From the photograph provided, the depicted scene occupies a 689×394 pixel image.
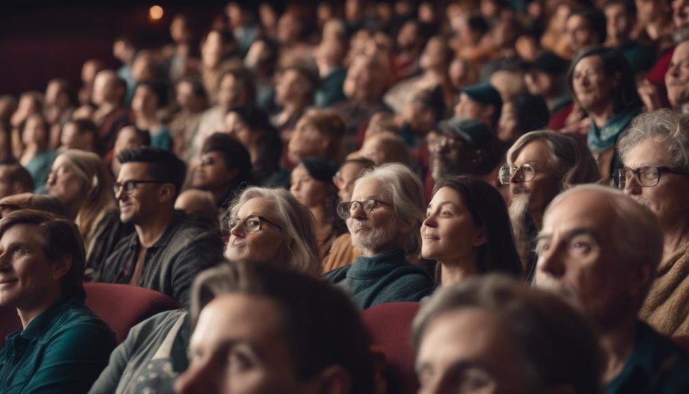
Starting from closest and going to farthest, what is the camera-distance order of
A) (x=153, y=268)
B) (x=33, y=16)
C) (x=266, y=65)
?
1. (x=153, y=268)
2. (x=266, y=65)
3. (x=33, y=16)

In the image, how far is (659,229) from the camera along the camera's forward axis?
1.75 m

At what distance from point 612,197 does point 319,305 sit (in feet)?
1.99

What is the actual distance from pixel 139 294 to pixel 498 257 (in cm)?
96

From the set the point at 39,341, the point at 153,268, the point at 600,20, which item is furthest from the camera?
the point at 600,20

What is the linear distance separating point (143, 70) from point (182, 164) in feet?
10.2

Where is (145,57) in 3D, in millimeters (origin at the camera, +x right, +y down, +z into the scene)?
(-1421, -998, 7094)

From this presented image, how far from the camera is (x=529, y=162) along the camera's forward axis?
2971 millimetres

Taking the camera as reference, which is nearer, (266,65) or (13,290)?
(13,290)

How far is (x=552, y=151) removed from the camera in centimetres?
297

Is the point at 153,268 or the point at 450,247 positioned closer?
the point at 450,247

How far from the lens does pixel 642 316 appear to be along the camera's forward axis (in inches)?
90.4

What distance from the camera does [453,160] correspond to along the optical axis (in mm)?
3824

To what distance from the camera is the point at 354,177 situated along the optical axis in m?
3.64

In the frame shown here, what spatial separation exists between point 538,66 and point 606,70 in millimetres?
1418

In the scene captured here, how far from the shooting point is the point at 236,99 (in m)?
5.73

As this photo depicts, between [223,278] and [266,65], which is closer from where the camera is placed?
[223,278]

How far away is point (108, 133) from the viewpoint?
19.1 feet

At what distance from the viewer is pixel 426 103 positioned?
5078mm

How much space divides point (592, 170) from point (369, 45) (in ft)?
12.2

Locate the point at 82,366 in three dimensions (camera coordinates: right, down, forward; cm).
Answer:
(-62, 40, 235)

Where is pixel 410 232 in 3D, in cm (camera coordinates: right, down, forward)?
(20, 11, 301)

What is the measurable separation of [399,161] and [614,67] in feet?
3.01
